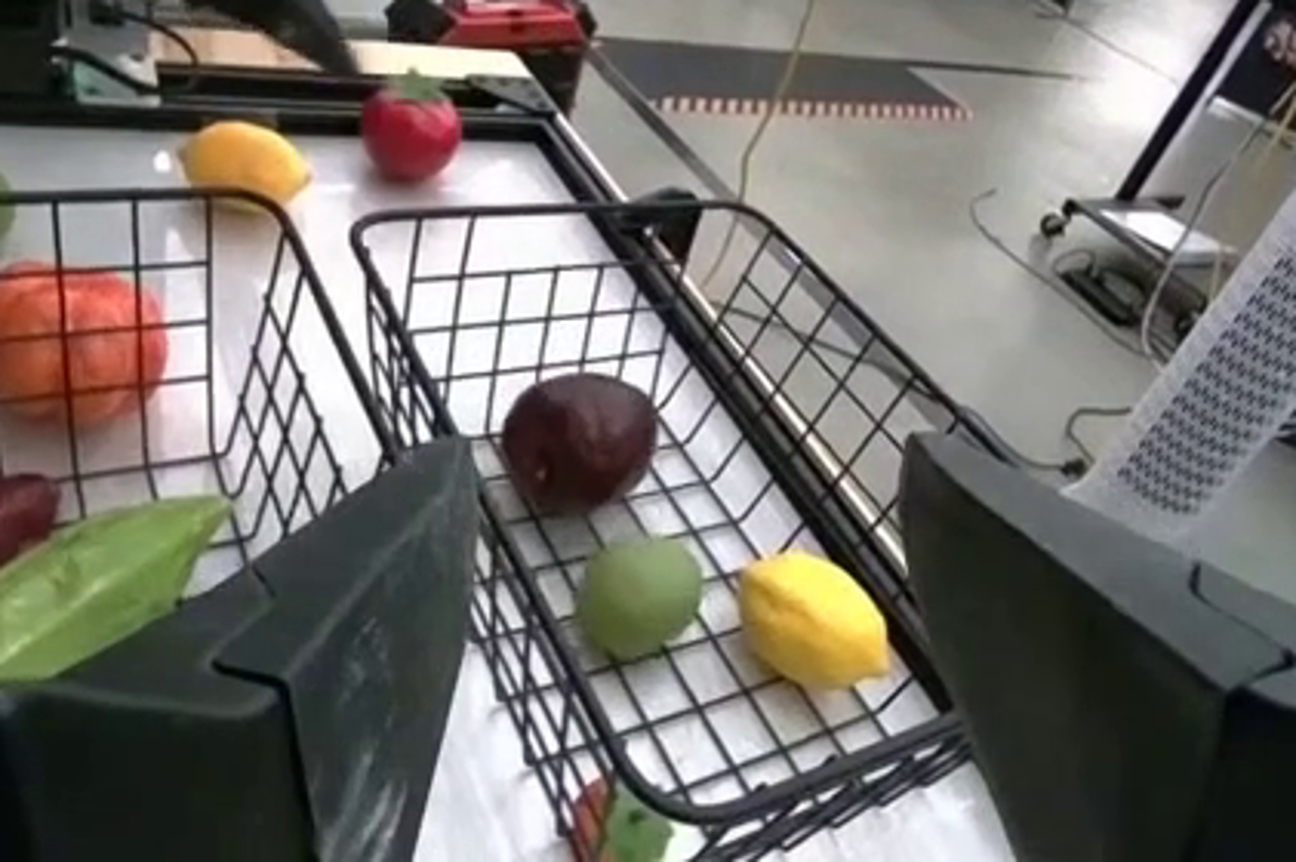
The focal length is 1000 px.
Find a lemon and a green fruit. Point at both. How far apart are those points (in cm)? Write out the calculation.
Lemon: pixel (814, 626), depth ≈ 42.7 cm
Green fruit: pixel (641, 574), depth ≈ 42.5 cm
Gap across the image ≈ 7.7 cm
Depth gap = 42.7 − 42.5 = 0.2 cm
Straight-line distance = √(gap across the image² + depth gap²) = √(7.7² + 0.2²) = 7.7 cm
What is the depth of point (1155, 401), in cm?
154.3
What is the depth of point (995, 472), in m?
0.095
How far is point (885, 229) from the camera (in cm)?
307.9
